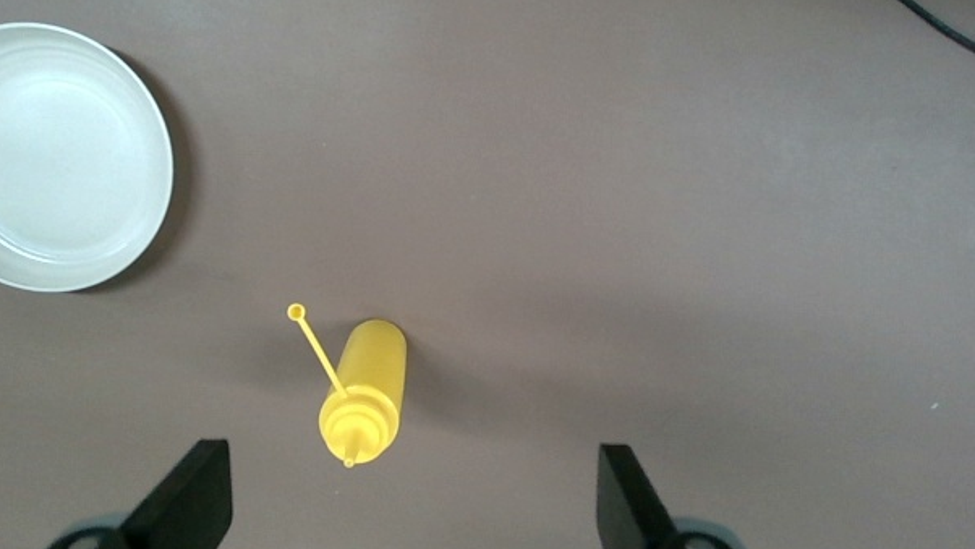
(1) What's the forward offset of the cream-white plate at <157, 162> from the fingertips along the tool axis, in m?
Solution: 0.322 metres
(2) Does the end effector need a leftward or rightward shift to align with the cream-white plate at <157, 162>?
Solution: left
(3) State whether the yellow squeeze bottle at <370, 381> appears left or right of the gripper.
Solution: left
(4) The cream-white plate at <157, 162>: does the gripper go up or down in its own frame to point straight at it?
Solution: up
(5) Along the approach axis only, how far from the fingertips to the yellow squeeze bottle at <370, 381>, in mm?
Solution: 217 millimetres
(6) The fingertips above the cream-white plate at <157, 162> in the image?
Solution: no
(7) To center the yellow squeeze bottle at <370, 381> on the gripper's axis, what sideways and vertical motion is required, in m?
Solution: 0.043 metres to the left and 0.059 metres down
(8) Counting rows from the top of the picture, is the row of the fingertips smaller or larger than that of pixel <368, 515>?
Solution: smaller
